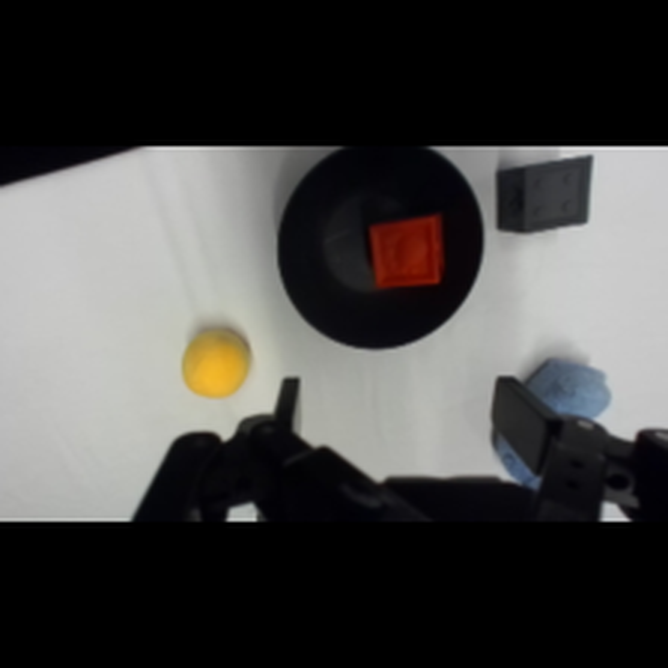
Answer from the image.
<question>Is point (150, 344) farther from the camera than point (383, 228), or is it the other way around?</question>
<answer>Point (150, 344)</answer>
<question>Let me know the depth of point (478, 365).</question>
<answer>~422mm</answer>
<question>From the camera's point of view, is the dark grey cube at (544, 192) more than 500mm away? Write 1 for yes and 0 for no.</question>
<answer>0</answer>
<question>From this vantage point, how far off is the black bowl at (320, 284)?</question>
<answer>~371mm</answer>
